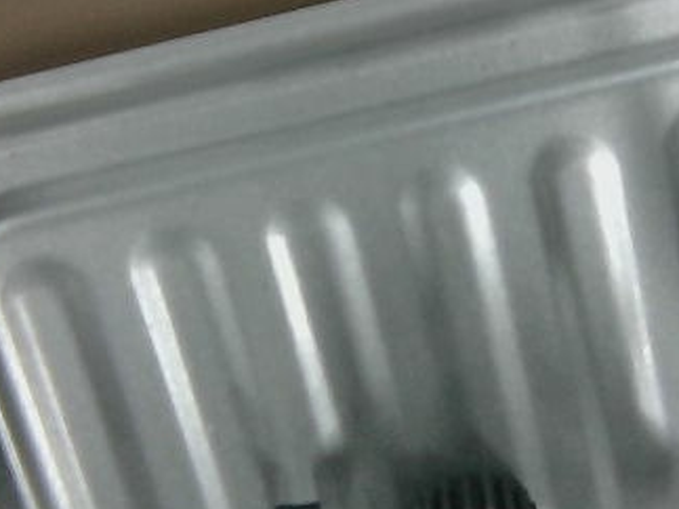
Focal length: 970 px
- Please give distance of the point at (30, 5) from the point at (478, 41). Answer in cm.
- 6.4 cm
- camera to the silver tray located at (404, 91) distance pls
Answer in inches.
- 5.5 in
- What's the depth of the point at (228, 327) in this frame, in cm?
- 15.1 cm
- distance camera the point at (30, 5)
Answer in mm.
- 142 mm
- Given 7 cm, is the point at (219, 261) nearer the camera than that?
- No
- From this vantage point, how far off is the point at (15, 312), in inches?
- 6.0 in
